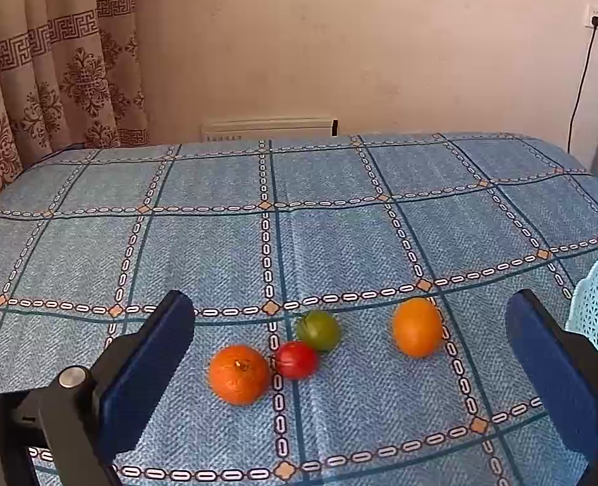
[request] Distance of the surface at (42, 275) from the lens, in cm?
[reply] 30.7
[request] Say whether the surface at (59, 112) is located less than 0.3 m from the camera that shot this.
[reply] Nope.
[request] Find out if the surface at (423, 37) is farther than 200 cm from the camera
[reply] Nope.
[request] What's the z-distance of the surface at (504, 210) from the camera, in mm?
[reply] 376
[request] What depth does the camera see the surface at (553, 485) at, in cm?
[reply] 17.3
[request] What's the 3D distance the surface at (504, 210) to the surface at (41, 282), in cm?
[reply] 46.9
